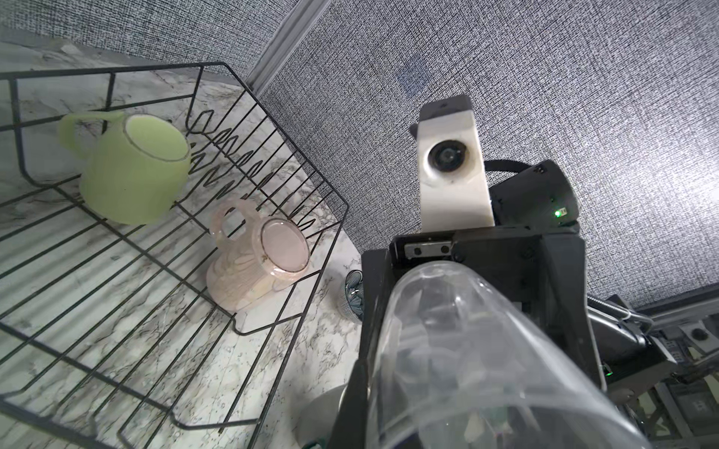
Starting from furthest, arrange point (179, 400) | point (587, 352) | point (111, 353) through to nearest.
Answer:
point (179, 400) > point (111, 353) > point (587, 352)

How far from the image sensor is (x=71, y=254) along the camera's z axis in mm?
267

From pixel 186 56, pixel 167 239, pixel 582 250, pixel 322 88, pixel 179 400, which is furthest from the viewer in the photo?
pixel 322 88

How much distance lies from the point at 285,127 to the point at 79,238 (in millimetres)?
557

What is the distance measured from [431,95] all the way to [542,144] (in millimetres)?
271

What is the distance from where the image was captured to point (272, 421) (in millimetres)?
344

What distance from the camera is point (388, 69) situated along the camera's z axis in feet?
2.01

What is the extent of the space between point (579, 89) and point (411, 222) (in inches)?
17.59

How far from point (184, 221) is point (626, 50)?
0.83 m

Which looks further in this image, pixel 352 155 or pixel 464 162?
pixel 352 155

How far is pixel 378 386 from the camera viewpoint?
0.253 feet

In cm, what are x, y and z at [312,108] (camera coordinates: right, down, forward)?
(-16.0, -31.9, 70.1)

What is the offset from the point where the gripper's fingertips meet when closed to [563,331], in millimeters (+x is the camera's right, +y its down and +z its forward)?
(86, -9, 17)

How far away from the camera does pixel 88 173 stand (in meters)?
0.26

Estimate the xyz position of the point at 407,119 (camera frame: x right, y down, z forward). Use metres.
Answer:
(0.095, -0.262, 0.634)

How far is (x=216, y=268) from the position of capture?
0.33 meters

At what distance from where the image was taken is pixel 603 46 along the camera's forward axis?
0.49 metres

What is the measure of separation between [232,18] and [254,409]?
68.6cm

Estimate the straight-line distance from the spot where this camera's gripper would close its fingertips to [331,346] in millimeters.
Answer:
431

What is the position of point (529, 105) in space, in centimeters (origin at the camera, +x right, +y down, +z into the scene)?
(34.8, -25.6, 55.0)

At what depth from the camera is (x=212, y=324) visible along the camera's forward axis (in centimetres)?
34.1

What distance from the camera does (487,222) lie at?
16.7 cm

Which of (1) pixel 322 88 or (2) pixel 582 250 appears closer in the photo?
(2) pixel 582 250

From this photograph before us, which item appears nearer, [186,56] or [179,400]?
[179,400]

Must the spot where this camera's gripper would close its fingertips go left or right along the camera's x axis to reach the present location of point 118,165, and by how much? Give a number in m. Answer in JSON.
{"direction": "left", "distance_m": 0.246}

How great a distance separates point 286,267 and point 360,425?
9.92 inches

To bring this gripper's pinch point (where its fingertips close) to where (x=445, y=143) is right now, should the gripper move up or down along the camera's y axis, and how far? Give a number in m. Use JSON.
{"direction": "up", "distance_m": 0.096}
